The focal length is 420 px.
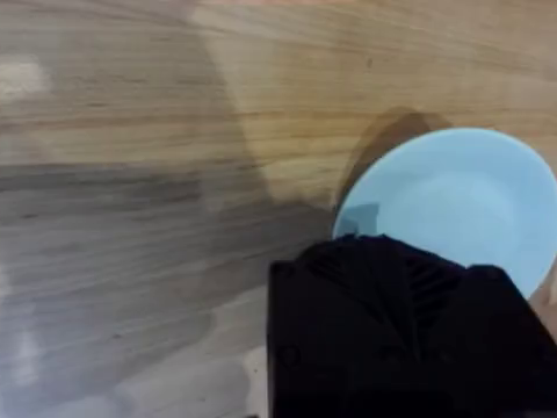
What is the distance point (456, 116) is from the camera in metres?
0.233

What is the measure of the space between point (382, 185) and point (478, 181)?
1.94 inches

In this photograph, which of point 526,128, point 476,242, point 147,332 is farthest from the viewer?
point 526,128

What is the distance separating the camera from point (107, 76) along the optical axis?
0.429 feet

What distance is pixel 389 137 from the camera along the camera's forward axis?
8.24 inches

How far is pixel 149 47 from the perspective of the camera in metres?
0.135

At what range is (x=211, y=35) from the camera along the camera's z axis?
0.146 meters

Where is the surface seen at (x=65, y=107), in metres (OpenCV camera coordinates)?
(-0.065, -0.031, 0.127)

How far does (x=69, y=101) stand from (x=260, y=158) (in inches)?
2.89

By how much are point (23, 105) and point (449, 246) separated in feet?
0.652

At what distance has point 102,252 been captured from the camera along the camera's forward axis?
0.481ft

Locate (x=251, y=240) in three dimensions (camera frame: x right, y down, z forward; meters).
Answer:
(-0.012, 0.014, 0.181)

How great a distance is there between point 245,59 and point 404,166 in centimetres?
9.6

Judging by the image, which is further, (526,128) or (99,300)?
(526,128)

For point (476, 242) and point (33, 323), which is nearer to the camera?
point (33, 323)

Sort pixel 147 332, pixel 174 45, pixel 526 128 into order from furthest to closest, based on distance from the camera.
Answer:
pixel 526 128, pixel 147 332, pixel 174 45

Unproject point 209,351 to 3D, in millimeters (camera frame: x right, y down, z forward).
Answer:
(-31, 63, 186)

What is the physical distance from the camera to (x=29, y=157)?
0.125 metres

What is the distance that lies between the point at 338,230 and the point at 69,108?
130mm

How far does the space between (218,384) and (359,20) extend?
17.2 cm

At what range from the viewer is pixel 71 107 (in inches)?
5.03

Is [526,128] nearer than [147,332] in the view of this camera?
No

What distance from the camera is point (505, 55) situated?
0.789 ft
